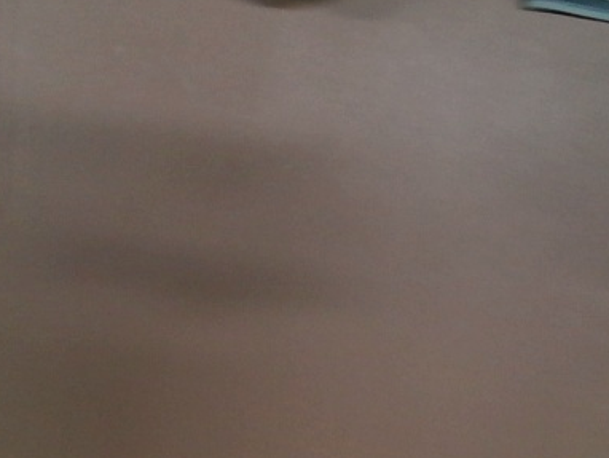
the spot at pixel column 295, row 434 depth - 503 mm
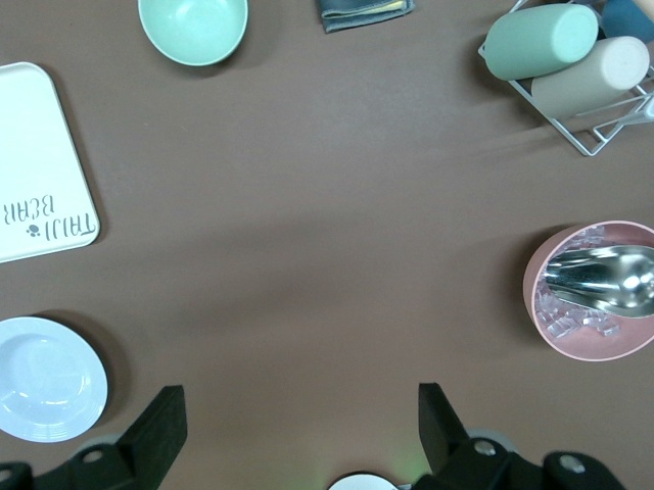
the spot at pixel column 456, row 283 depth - 614 mm
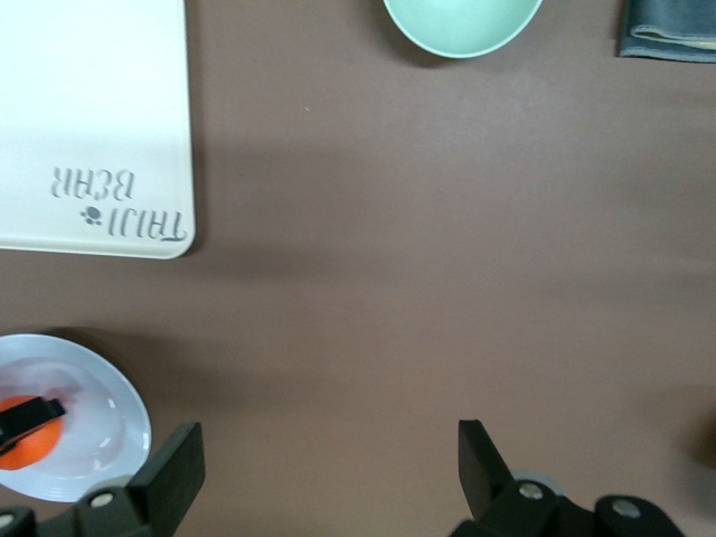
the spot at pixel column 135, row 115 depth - 410 mm
